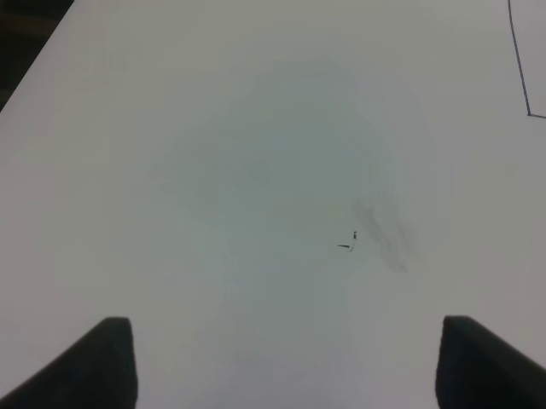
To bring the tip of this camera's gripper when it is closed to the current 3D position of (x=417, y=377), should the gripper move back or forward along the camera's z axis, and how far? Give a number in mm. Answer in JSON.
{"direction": "back", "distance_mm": 26}

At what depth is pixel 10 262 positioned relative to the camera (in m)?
0.384

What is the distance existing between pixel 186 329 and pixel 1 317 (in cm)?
12.8

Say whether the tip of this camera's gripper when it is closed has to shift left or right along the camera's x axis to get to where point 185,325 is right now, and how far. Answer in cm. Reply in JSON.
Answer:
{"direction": "left", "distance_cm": 6.8}

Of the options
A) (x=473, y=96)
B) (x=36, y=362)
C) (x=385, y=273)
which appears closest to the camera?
(x=36, y=362)

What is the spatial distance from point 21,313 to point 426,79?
0.416 metres

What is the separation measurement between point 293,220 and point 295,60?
0.633 ft

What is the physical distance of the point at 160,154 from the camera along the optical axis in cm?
44.8

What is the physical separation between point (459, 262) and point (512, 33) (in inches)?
12.35

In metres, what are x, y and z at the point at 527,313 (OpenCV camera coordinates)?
(0.185, 0.079, 0.386)

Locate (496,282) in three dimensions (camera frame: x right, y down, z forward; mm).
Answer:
(167, 57, 398)

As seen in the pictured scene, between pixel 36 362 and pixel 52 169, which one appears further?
pixel 52 169

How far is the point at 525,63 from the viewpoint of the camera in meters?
0.549

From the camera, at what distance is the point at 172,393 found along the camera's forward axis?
0.365 ft

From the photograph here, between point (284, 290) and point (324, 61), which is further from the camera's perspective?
point (324, 61)

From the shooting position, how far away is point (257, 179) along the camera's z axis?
0.438 metres

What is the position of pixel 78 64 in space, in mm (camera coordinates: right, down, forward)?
(-193, -139, 504)

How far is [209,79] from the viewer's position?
50.3 centimetres

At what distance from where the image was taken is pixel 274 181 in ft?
1.436

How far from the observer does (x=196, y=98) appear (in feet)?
1.601

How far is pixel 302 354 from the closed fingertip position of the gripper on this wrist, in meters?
0.245

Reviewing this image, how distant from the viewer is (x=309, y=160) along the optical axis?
0.453 meters

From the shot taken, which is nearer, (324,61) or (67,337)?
(67,337)

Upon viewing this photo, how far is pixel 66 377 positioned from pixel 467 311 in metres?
0.340

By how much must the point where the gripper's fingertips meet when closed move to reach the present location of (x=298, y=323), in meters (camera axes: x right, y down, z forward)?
(0.011, 0.052, 0.246)

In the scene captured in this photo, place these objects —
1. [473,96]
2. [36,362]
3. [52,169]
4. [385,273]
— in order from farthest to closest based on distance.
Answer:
[473,96], [52,169], [385,273], [36,362]

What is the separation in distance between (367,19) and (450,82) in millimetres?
121
